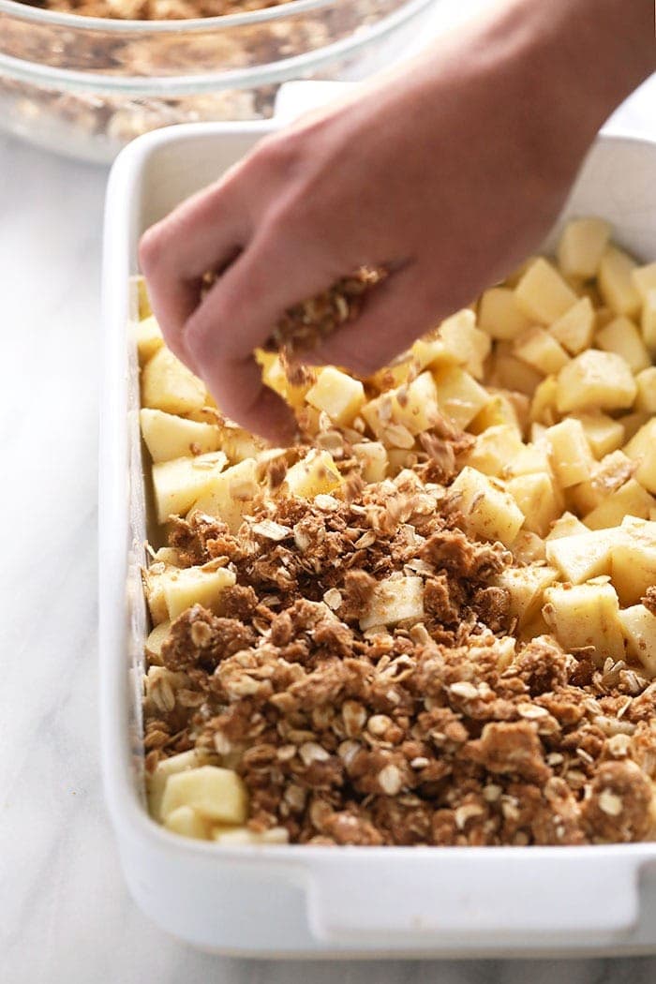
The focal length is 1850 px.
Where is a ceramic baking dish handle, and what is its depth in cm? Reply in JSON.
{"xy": [474, 894], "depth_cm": 46.4}
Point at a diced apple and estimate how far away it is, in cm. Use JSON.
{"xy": [207, 794], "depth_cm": 49.7}
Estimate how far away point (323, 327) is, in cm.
48.3
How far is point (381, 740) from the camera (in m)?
0.511
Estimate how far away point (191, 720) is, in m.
0.531
